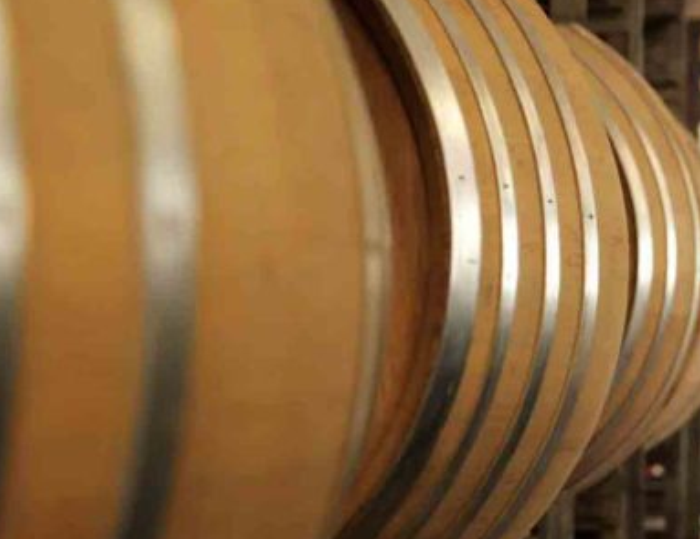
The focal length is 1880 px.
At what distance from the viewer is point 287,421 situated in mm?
1030

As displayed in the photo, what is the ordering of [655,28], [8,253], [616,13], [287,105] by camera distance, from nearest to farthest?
1. [8,253]
2. [287,105]
3. [616,13]
4. [655,28]

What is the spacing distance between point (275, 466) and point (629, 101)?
2159mm

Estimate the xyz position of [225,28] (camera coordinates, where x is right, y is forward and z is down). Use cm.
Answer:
(-7, 99, -13)

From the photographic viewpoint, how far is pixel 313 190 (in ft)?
3.40

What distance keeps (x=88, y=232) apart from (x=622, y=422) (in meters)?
2.02

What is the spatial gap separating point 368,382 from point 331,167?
0.48ft

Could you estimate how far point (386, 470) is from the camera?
5.64 ft

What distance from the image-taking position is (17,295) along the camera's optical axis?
87cm

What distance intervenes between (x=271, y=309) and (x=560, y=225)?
2.99 ft

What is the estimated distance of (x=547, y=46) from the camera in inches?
81.3

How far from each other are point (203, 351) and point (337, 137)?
0.58 ft

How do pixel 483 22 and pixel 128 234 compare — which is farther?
pixel 483 22

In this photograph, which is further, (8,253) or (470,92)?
(470,92)

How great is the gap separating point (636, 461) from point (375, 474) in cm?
247

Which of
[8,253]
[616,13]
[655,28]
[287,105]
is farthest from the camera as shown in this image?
[655,28]

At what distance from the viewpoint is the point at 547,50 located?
2.05 meters

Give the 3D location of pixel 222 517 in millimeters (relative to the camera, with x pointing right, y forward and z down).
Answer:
(-68, 1001, 133)

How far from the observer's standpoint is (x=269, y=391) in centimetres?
101

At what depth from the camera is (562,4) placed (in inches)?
122

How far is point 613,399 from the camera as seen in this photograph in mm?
2654

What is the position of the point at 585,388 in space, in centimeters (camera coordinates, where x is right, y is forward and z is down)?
(25, 201, 13)

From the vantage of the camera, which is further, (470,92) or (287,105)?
(470,92)
